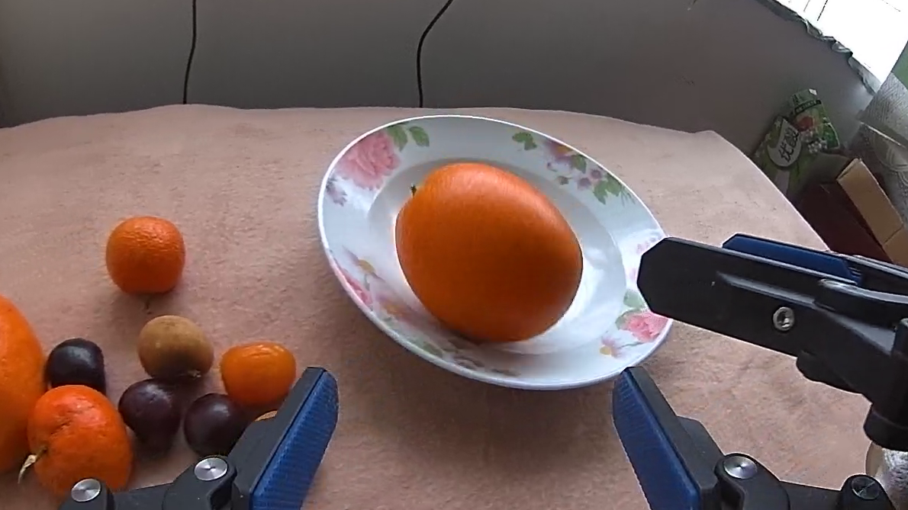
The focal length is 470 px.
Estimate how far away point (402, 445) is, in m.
0.161
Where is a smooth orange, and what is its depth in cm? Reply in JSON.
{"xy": [486, 251], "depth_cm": 16.2}
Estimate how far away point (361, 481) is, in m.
0.146
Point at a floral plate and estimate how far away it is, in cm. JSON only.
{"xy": [609, 330], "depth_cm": 20.3}
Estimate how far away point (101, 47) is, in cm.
30.7
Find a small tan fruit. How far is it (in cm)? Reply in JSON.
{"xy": [172, 348], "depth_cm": 13.9}
